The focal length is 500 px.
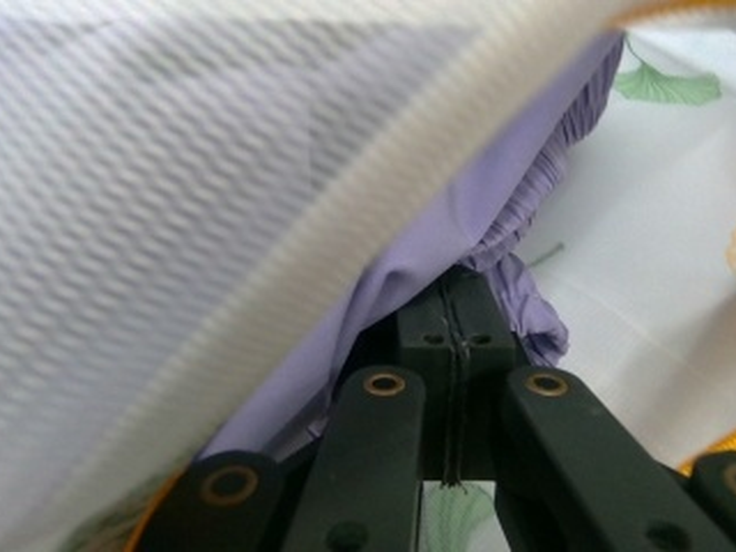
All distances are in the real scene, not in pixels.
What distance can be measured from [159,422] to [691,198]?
0.175 meters

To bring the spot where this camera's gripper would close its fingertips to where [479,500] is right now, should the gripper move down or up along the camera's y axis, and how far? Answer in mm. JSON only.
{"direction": "down", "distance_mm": 36}

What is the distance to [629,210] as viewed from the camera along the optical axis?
15.9cm

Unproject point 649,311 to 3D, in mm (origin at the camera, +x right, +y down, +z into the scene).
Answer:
(79, 10, 136)

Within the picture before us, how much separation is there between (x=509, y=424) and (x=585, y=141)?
14.3 centimetres

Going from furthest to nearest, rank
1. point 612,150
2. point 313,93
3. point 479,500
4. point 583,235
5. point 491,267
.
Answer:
point 612,150 → point 583,235 → point 491,267 → point 479,500 → point 313,93

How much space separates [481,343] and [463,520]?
0.128 ft

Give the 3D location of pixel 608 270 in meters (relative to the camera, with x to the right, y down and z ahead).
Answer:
(0.071, -0.002, 0.144)

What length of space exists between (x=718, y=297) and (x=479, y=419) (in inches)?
4.12

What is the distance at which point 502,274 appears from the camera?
11.8 centimetres

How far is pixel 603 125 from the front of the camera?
185 millimetres

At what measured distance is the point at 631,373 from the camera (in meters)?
0.124

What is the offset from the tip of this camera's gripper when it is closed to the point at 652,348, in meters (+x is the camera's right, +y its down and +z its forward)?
(0.062, 0.012, 0.016)

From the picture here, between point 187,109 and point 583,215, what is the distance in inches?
5.34

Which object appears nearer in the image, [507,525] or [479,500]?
[507,525]

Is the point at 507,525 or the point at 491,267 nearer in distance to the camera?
the point at 507,525

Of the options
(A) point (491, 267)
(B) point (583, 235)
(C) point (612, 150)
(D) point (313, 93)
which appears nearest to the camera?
(D) point (313, 93)

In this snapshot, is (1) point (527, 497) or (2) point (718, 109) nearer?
(1) point (527, 497)

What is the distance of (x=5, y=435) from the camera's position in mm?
59

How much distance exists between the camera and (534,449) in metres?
0.061

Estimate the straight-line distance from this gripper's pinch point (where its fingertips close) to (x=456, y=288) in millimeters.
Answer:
16

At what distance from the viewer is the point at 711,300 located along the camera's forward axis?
14.0 cm

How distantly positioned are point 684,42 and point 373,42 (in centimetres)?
24.8

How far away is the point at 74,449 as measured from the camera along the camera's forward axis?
6.2cm

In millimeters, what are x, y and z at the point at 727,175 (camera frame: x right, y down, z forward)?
(128, -36, 172)

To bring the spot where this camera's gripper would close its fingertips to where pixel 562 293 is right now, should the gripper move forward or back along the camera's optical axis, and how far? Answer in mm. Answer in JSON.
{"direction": "forward", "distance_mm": 25}

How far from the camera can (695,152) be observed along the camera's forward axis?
17.9 cm
